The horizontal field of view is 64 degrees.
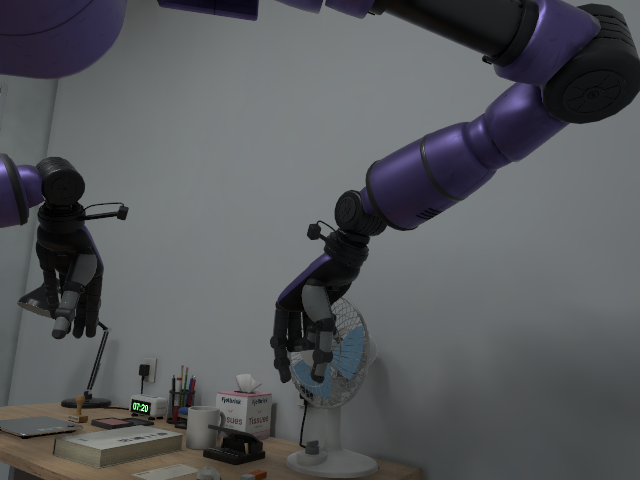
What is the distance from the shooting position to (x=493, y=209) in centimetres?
121.5

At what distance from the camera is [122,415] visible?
168.9cm

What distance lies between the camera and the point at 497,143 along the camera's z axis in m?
0.76

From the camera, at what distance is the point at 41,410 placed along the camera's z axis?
5.591 feet

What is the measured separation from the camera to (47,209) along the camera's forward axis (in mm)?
1041

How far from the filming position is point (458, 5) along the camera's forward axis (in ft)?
1.96

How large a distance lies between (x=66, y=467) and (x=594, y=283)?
1167 mm

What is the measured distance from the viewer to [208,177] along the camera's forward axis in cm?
184.3

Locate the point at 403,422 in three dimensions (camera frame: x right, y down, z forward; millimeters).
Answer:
(206, 450, 1250)

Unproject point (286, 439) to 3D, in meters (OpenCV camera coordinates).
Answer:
(-0.095, 0.567, 1.442)

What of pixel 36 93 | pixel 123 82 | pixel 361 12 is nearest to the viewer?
pixel 361 12

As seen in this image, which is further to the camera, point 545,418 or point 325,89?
point 325,89

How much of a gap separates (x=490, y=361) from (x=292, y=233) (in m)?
0.69

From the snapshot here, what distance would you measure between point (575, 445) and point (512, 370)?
18.4 cm

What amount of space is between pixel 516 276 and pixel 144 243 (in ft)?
4.65

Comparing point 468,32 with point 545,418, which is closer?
point 468,32

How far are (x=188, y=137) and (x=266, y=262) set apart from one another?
67.2 cm

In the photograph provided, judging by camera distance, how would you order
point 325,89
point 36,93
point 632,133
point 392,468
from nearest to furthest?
point 632,133 < point 392,468 < point 325,89 < point 36,93

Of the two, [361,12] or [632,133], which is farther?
[632,133]

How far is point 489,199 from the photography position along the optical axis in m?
1.23

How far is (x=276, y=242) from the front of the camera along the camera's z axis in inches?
62.87

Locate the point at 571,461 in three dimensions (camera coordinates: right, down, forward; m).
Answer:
(0.510, 0.450, 1.030)

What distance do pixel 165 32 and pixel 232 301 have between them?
1265 millimetres
